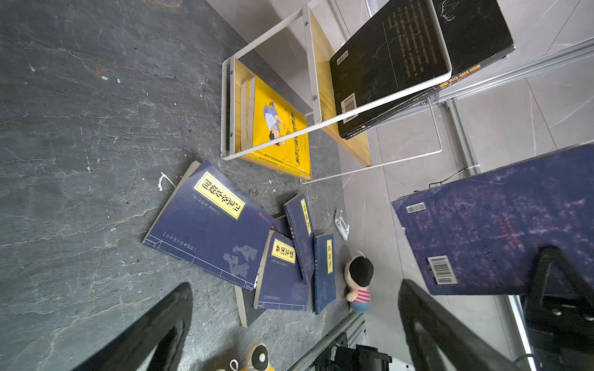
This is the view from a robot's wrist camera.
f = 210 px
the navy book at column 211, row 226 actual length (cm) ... 18.5
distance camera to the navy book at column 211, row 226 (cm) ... 32.7
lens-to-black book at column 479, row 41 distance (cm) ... 21.3
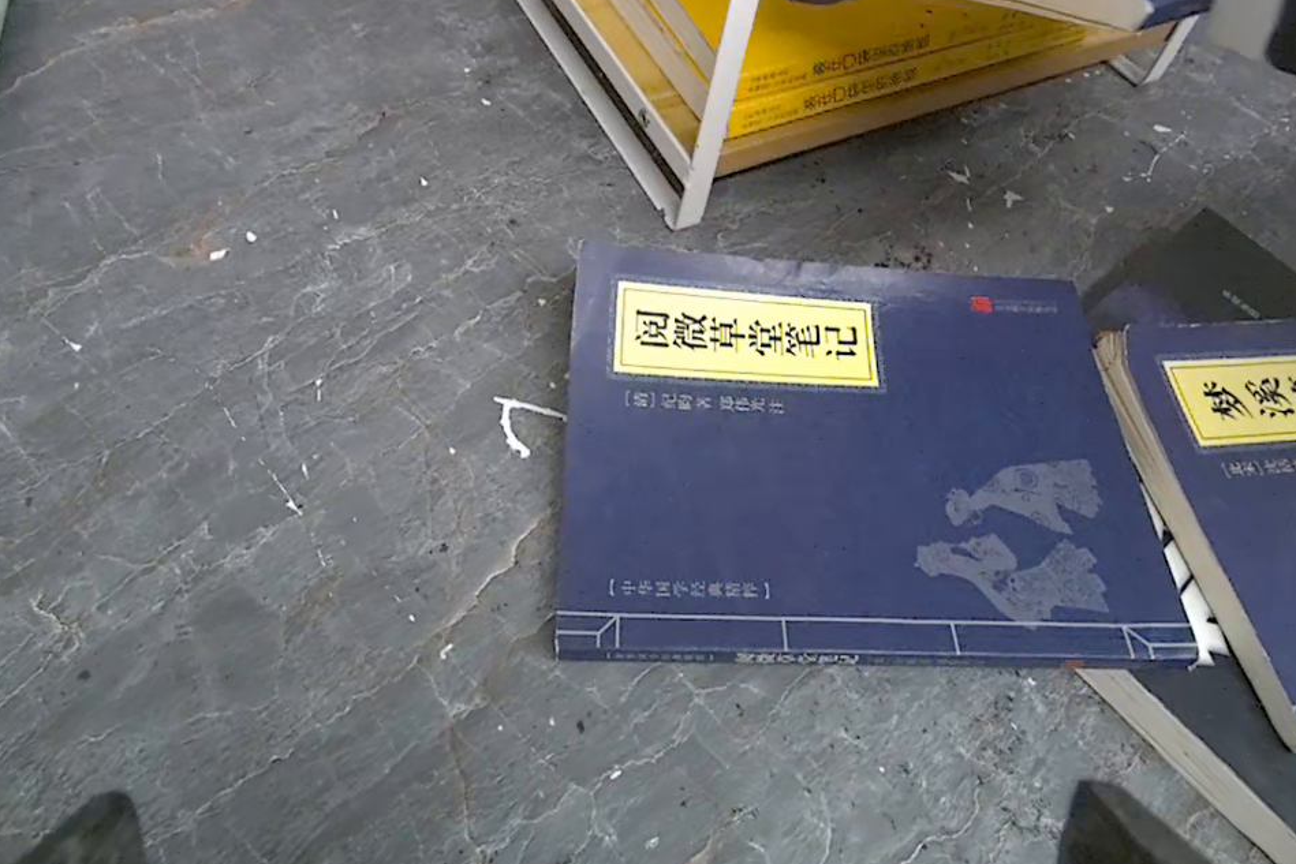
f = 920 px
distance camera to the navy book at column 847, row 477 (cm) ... 30.4
